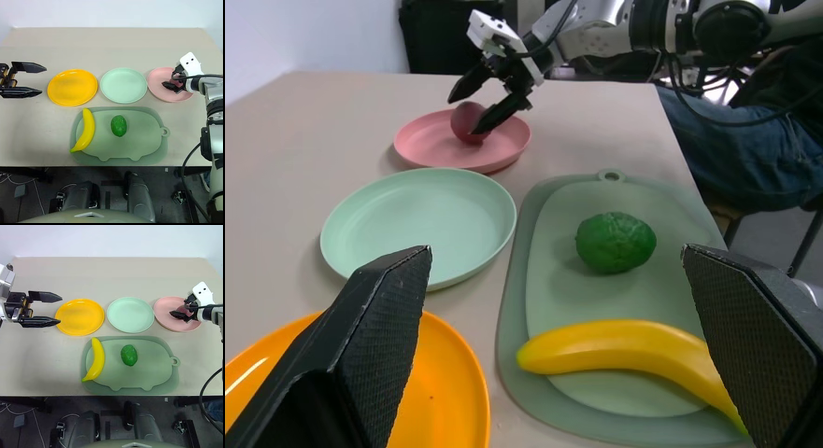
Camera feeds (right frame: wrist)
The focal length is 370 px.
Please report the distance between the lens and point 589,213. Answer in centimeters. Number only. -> 40.1
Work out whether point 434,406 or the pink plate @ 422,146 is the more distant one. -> pink plate @ 422,146
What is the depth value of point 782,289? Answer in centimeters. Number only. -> 6.9
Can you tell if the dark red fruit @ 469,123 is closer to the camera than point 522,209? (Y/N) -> N
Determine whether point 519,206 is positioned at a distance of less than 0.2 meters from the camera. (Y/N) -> N
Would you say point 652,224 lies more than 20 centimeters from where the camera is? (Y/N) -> Y
